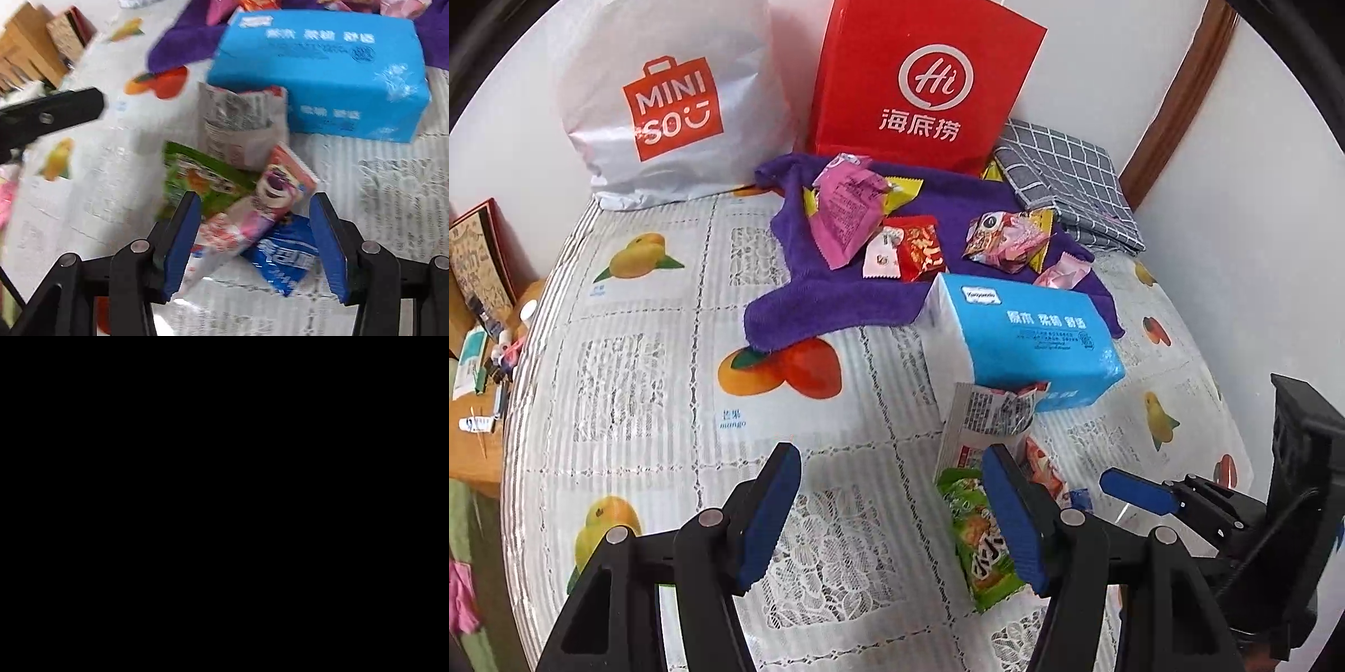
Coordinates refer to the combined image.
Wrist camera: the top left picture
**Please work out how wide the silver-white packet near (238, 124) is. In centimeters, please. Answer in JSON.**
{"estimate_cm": 6}

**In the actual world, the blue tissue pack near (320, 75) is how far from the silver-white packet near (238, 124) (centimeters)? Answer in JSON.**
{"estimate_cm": 6}

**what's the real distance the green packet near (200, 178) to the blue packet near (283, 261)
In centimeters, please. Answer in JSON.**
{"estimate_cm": 7}

